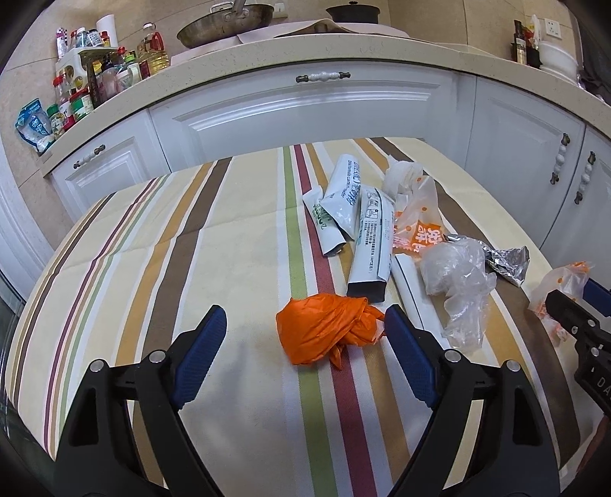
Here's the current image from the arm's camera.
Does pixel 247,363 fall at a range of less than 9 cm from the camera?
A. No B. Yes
A
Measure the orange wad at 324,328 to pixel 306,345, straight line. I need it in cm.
1.2 cm.
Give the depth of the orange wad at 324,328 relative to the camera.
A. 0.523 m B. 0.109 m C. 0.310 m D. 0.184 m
B
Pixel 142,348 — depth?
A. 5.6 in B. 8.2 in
A
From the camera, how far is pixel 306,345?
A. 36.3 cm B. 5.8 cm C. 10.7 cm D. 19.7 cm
C
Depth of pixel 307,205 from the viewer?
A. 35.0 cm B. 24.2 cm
B
